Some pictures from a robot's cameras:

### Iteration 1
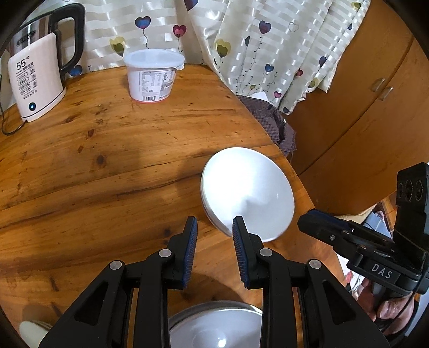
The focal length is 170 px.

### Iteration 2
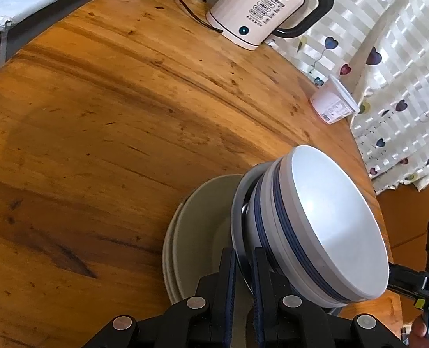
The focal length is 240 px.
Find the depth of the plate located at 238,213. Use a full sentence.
Relative to the camera, the plate located at 238,213 sits at a depth of 14.1 cm.
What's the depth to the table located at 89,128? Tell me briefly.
The depth of the table located at 89,128 is 18.0 cm.
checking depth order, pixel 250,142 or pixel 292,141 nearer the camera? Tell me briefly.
Depth-wise, of pixel 250,142 and pixel 292,141, the nearer is pixel 250,142.
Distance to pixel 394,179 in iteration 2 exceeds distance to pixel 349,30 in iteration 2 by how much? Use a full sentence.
The distance from the camera to pixel 394,179 in iteration 2 exceeds that to pixel 349,30 in iteration 2 by 36.6 cm.
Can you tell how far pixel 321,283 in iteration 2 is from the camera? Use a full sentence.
The camera sees pixel 321,283 in iteration 2 at a depth of 10.5 cm.
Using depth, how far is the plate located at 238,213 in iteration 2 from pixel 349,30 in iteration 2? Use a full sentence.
Taking depth into account, the plate located at 238,213 in iteration 2 and pixel 349,30 in iteration 2 are 75.9 cm apart.
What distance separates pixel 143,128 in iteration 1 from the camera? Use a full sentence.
Relative to the camera, pixel 143,128 in iteration 1 sits at a depth of 24.4 cm.
